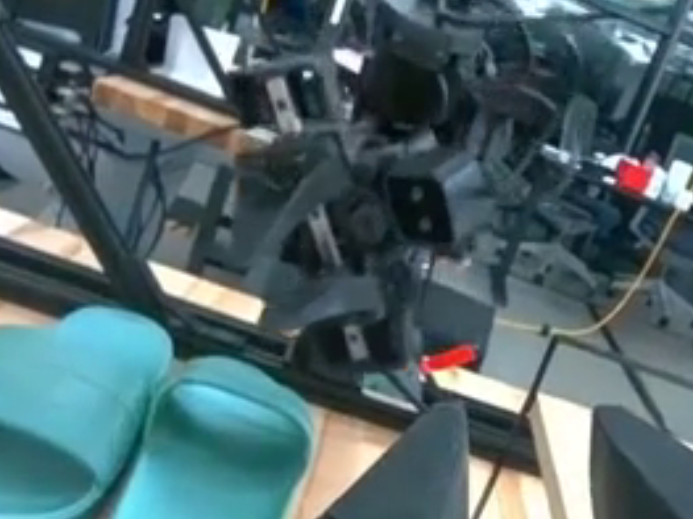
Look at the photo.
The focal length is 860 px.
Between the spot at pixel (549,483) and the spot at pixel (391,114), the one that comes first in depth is the spot at pixel (549,483).
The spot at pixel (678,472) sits 3.2 inches from the camera.
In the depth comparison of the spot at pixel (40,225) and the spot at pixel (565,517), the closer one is the spot at pixel (565,517).
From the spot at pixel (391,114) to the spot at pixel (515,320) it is 143.1 inches.
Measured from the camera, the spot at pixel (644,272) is 174.7 inches away.
